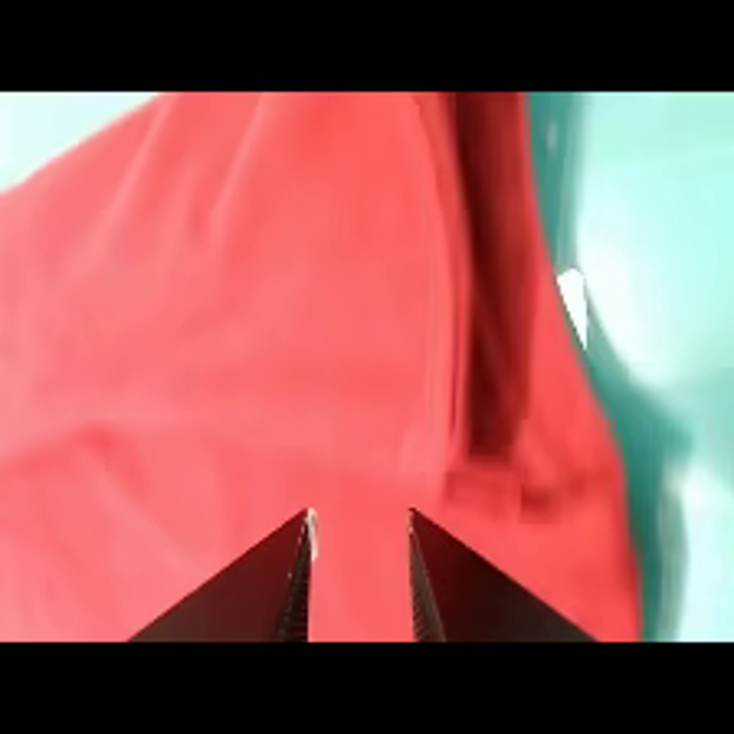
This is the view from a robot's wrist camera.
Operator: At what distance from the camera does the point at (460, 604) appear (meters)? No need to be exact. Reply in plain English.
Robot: From the lens, the point at (460, 604) is about 0.12 metres away.
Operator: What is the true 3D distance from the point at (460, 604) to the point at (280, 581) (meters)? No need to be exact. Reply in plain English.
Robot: As the crow flies, the point at (460, 604) to the point at (280, 581) is 0.03 metres.
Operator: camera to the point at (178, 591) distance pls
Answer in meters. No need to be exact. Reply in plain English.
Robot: Relative to the camera, the point at (178, 591) sits at a depth of 0.32 metres.
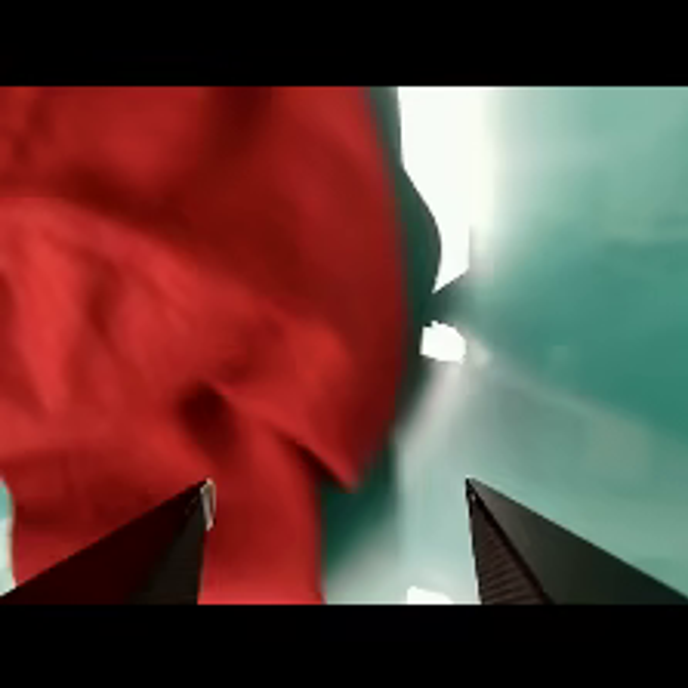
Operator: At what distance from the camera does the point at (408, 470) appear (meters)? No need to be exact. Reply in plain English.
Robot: From the lens, the point at (408, 470) is about 0.22 metres away.
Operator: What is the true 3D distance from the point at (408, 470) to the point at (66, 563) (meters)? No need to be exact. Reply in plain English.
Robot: As the crow flies, the point at (408, 470) to the point at (66, 563) is 0.12 metres.
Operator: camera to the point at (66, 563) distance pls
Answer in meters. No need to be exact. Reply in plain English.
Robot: Relative to the camera, the point at (66, 563) sits at a depth of 0.12 metres.
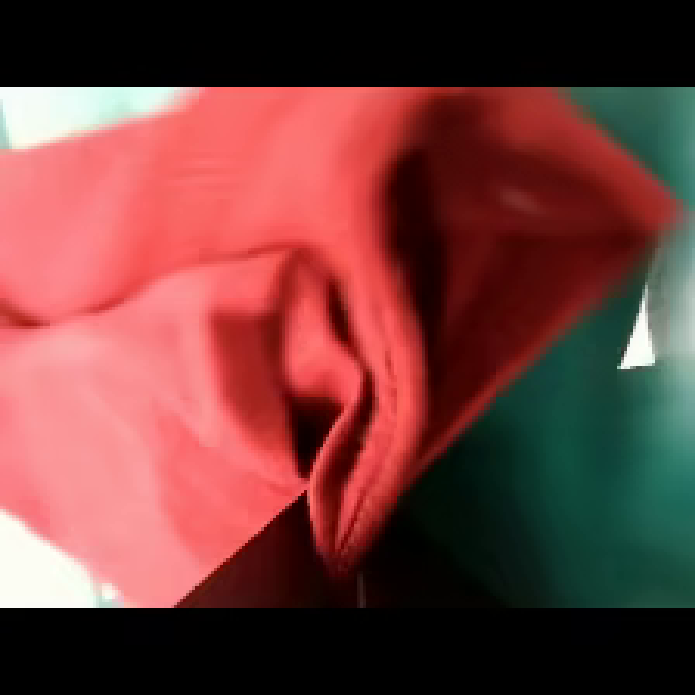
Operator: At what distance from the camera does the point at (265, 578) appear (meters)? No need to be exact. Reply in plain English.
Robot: From the lens, the point at (265, 578) is about 0.11 metres away.
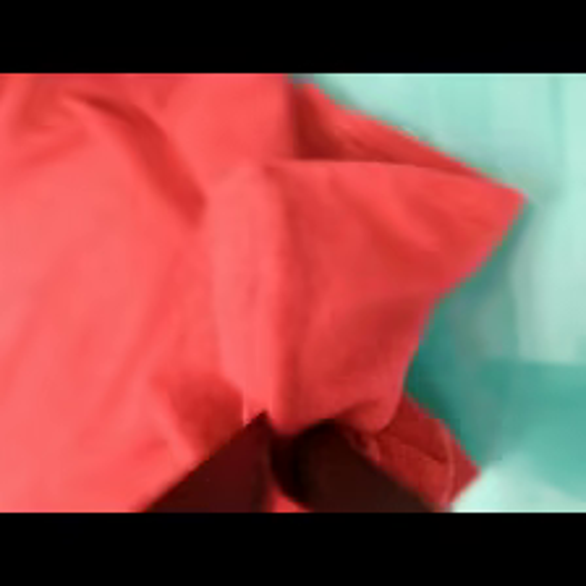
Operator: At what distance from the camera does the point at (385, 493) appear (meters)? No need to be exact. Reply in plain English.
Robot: From the lens, the point at (385, 493) is about 0.11 metres away.
